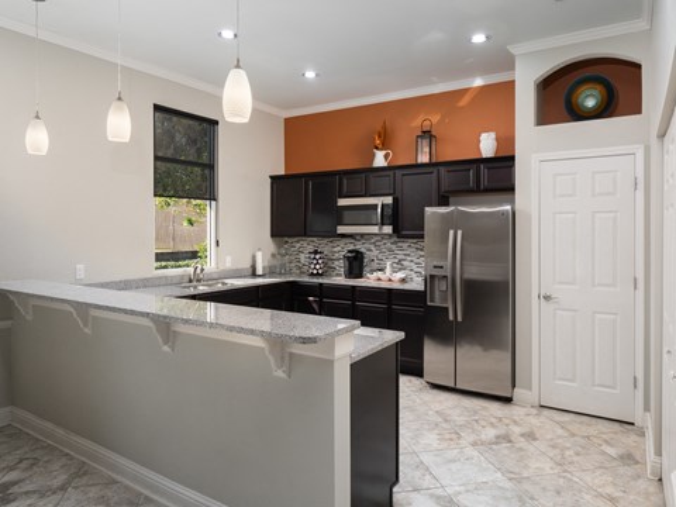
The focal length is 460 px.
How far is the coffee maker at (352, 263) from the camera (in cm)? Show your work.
Edges: (353, 248), (353, 278)
Real size ≈ 35.5 cm
Apparent size = 278 - 248 = 30 px
Distance = focal length × real size / apparent size = 460 × 35.5 / 30 = 544.3 cm
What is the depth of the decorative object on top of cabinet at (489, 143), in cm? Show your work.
Edges: (488, 131), (488, 157)
Real size ≈ 24.8 cm
Apparent size = 157 - 131 = 26 px
Distance = focal length × real size / apparent size = 460 × 24.8 / 26 = 438.8 cm
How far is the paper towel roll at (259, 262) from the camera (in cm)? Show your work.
Edges: (259, 249), (259, 275)
Real size ≈ 30.8 cm
Apparent size = 275 - 249 = 26 px
Distance = focal length × real size / apparent size = 460 × 30.8 / 26 = 544.9 cm
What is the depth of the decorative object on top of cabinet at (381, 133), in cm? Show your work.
Edges: (384, 119), (380, 149)
Real size ≈ 34.3 cm
Apparent size = √((384 - 380)² + (149 - 119)²) = 30 px
Distance = focal length × real size / apparent size = 460 × 34.3 / 30 = 525.9 cm
